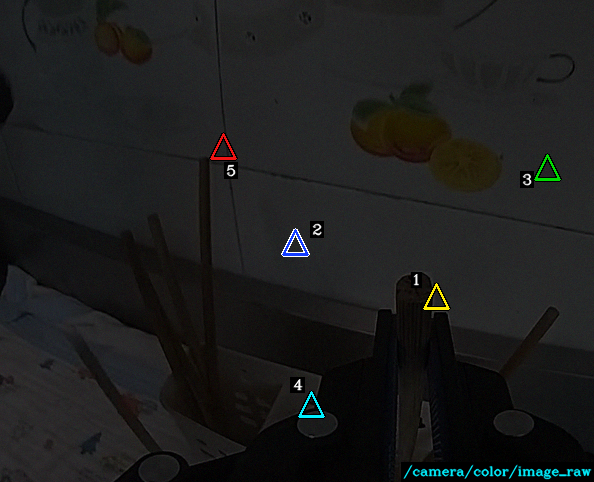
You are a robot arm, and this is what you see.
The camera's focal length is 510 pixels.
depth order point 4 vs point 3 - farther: point 4
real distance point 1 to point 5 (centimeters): 19.7
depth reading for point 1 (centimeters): 37.5
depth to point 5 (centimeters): 37.7
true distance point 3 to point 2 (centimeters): 20.1
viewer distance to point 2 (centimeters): 40.3
